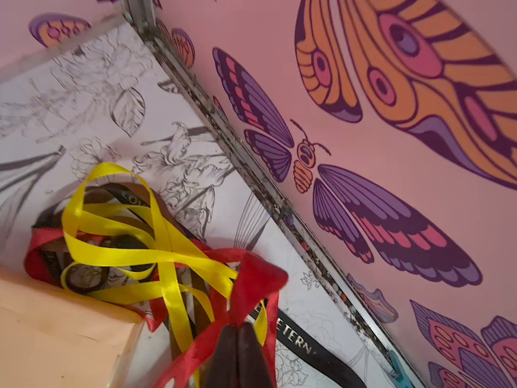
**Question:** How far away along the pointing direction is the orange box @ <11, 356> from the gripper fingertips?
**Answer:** About 7.4 centimetres

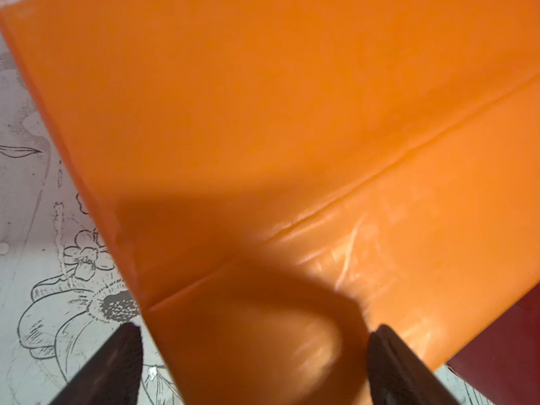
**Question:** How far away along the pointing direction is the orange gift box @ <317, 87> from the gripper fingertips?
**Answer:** About 3.1 centimetres

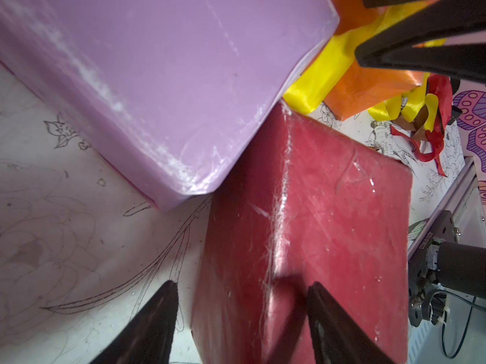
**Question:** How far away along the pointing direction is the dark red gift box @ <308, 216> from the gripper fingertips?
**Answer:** About 1.8 centimetres

